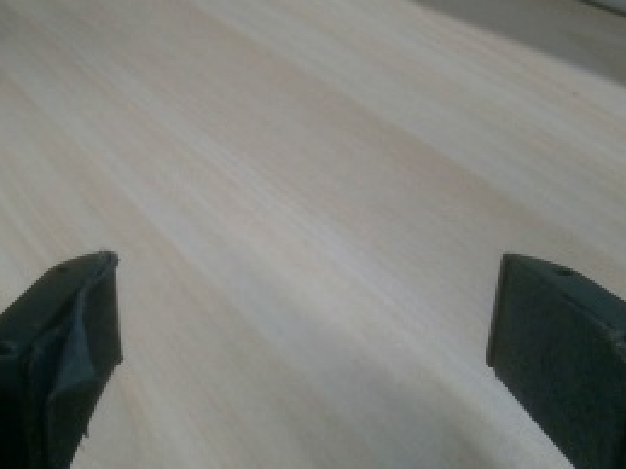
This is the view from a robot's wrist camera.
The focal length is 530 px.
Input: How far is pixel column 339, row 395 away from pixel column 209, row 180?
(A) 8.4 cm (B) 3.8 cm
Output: A
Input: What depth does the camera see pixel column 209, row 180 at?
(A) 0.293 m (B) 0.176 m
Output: B
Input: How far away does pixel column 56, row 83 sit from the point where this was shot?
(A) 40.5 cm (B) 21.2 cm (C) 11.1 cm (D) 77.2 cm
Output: B
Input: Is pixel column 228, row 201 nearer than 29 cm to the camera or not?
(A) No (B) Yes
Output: B
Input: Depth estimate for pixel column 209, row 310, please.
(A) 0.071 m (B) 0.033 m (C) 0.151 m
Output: C
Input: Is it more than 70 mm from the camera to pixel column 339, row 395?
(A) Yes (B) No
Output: A
